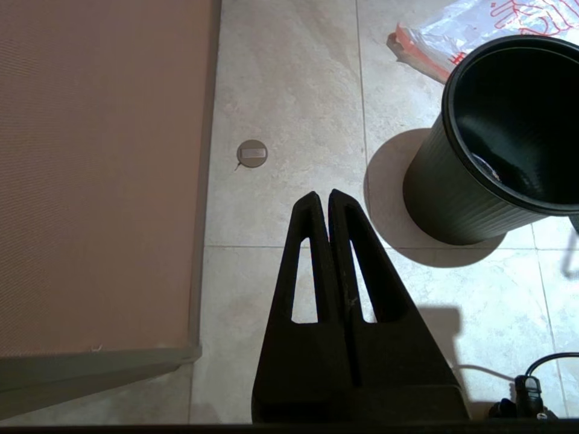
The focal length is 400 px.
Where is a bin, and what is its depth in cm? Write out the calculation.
Pixel: (459, 204)
Endpoints: (469, 53), (557, 216)
Size in the image = √((557 - 469)² + (216 - 53)²) = 185 px
Actual size ≈ 23.9 cm
Depth = focal length · actual size / size in the image = 400 · 23.9 / 185 = 51.7 cm
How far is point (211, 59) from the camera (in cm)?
77.7
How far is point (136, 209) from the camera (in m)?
0.416
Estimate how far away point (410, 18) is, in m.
0.880
